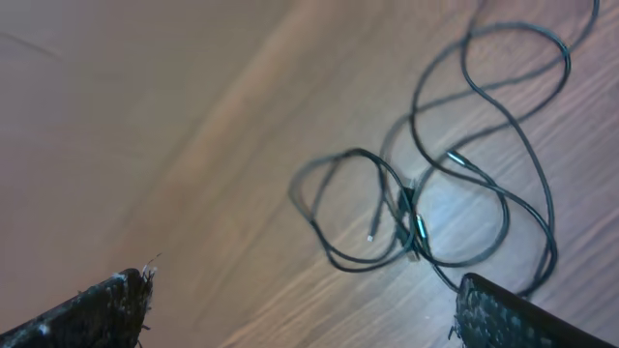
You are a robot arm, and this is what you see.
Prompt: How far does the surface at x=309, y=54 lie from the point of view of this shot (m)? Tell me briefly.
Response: 0.522 metres, roughly.

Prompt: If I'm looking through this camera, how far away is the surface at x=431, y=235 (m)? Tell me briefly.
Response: 0.374 metres.

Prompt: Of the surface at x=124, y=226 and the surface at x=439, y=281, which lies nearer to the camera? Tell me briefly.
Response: The nearer one is the surface at x=439, y=281.

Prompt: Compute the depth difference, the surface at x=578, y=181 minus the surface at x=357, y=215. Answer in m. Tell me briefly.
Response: About -0.115 metres.

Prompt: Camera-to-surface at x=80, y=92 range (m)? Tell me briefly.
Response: About 0.482 metres from the camera.

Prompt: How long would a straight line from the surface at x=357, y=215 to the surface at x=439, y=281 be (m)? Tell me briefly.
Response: Somewhere around 0.127 metres.

